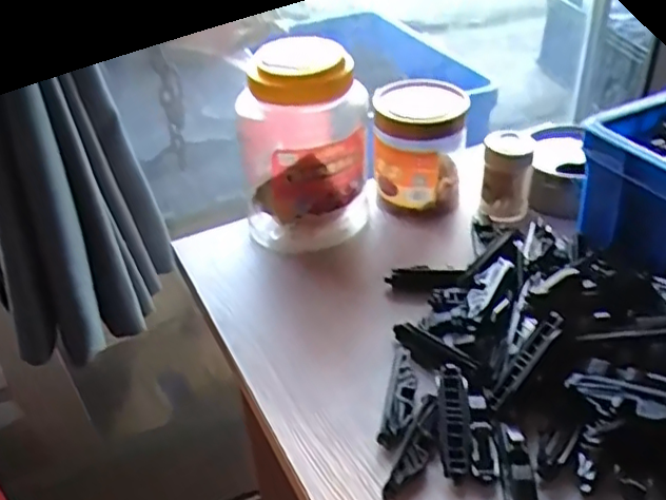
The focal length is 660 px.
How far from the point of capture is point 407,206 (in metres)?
0.636

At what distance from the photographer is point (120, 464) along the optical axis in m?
1.368

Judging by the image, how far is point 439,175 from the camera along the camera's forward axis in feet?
2.032

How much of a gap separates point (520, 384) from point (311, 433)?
0.467 ft

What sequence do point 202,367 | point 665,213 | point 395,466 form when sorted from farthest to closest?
point 202,367
point 665,213
point 395,466

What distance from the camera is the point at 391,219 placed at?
0.646 metres

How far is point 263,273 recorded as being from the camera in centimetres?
61.1

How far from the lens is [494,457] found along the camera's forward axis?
0.405 meters

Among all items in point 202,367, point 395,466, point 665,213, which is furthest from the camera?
point 202,367

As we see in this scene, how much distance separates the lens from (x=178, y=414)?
134.8 cm

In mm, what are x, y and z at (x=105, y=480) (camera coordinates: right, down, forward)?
(-473, 480, 1370)

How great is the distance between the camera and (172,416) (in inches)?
53.31

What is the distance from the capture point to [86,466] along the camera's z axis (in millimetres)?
1369

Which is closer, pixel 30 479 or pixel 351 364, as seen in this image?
pixel 351 364

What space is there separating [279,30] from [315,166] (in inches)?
24.21

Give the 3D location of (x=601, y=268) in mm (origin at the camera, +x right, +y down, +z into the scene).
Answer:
(184, 13, 452)

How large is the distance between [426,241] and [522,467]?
0.286 metres

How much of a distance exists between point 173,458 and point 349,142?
39.83 inches

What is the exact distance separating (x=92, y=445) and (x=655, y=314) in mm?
1208

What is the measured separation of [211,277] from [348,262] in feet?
0.422

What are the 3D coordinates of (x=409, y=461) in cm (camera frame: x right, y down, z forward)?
(4.7, 12.9, 40.3)

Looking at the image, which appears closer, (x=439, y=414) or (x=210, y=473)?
(x=439, y=414)

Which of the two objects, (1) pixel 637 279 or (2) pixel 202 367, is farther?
(2) pixel 202 367
